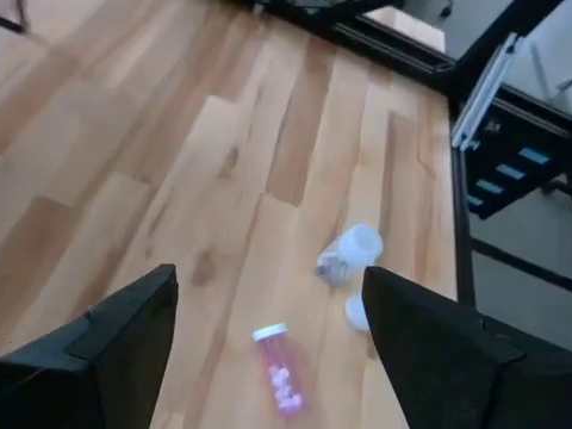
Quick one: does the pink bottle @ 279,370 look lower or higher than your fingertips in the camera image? The pink bottle @ 279,370 is lower in the camera image.
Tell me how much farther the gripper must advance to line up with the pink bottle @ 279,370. Still 0.149 metres.
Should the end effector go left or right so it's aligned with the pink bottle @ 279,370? Right for the pink bottle @ 279,370.
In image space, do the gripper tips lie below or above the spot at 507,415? In the photo, the gripper tips are above the spot at 507,415.
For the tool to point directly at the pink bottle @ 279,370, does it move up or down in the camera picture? Looks like down.
